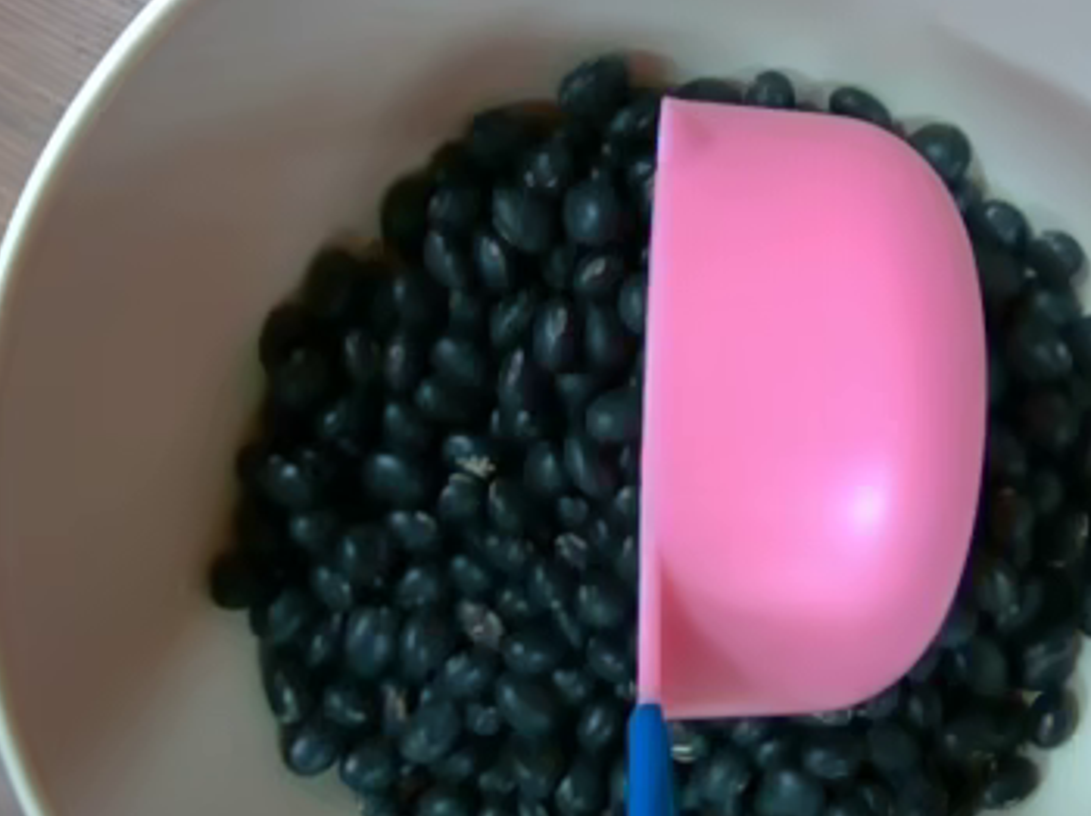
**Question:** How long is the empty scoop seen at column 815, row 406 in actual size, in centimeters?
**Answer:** Roughly 7.1 centimetres.

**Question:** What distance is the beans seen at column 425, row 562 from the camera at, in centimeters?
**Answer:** Maybe 16.2 centimetres.

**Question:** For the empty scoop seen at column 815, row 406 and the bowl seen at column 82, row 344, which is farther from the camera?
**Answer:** The bowl is the more distant one.

